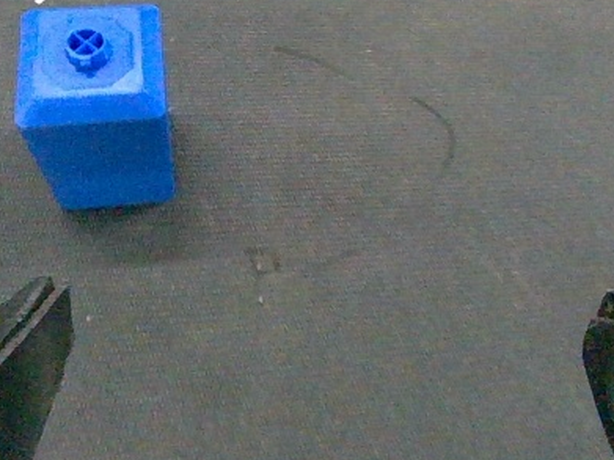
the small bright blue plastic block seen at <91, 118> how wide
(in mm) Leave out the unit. 46
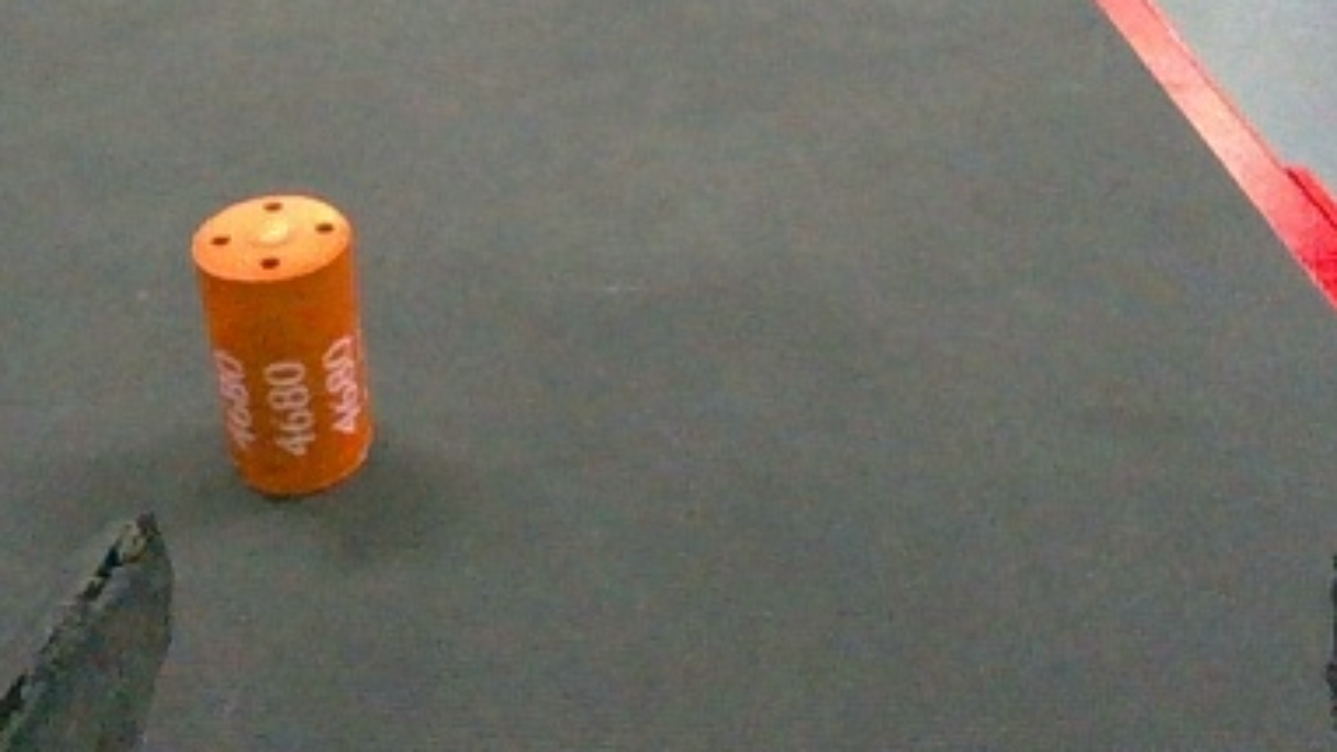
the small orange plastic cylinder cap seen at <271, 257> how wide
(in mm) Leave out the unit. 41
